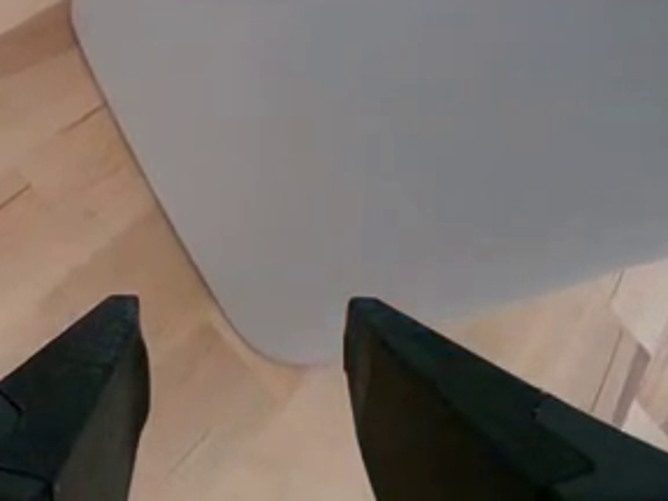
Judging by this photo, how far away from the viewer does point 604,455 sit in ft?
0.228

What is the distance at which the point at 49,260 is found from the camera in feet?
0.818

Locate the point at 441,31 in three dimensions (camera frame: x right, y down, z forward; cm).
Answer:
(2.4, -5.0, 17.7)

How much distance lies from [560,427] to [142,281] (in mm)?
214

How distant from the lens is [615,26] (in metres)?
0.154

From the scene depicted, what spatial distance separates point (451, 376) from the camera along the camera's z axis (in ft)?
0.273

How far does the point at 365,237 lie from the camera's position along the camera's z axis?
8.78 inches

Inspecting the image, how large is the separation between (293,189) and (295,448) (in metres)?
0.104

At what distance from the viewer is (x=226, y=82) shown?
23.1 cm

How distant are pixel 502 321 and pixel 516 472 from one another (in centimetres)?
30.6

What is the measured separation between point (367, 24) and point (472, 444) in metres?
0.136

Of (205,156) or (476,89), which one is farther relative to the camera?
(205,156)

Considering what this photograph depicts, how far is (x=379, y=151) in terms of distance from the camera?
204 millimetres

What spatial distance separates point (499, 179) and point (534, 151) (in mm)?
12

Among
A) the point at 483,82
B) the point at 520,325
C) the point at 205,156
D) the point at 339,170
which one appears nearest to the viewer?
the point at 483,82

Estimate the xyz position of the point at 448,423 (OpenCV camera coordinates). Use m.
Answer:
(0.011, 0.017, 0.079)

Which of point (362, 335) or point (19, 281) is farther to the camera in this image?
point (19, 281)

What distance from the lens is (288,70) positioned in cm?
21.2

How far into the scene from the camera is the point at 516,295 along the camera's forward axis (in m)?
0.204

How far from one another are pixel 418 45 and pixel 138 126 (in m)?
0.131

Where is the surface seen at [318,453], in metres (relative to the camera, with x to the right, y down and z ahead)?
(-0.007, 0.075, 0.286)

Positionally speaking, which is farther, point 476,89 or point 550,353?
point 550,353

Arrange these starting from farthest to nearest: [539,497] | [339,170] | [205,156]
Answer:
[205,156] > [339,170] > [539,497]
